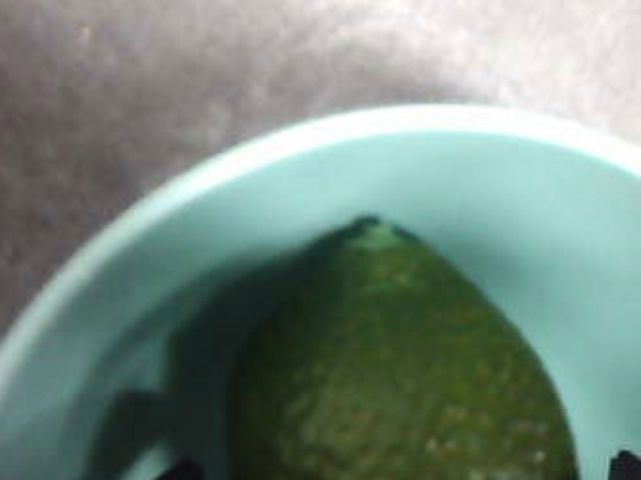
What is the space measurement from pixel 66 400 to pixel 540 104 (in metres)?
0.104

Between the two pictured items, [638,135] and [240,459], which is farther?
[638,135]

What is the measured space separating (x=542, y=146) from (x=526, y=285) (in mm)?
43

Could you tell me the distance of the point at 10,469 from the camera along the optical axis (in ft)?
0.354

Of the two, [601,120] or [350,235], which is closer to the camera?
[350,235]

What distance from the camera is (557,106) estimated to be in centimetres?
16.9

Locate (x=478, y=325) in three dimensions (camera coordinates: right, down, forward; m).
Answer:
(0.021, 0.011, 0.115)

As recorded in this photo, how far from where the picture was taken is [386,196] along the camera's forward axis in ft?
0.411

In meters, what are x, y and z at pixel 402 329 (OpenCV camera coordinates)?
(0.010, 0.011, 0.111)

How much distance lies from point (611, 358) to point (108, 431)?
83 millimetres

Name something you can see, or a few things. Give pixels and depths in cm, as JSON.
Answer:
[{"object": "avocado", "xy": [405, 473], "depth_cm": 10.0}]

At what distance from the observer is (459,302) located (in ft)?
0.386

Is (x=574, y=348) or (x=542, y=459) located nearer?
(x=542, y=459)

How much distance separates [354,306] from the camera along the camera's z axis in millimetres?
115

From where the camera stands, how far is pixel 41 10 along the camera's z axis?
16.3cm

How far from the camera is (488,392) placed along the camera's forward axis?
0.107 metres

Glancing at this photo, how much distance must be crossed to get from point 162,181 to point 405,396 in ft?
0.248

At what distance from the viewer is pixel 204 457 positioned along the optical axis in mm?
156
